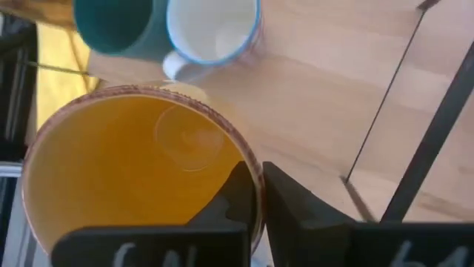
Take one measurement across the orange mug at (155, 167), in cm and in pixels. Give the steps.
Real span ~ 8.4 cm
Edge pixels: (22, 170), (261, 165)
Span in the image = sqrt((261 - 22)**2 + (170 - 165)**2) = 239 px
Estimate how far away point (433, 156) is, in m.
0.143
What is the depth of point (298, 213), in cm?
6.2
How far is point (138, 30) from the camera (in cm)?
27.3
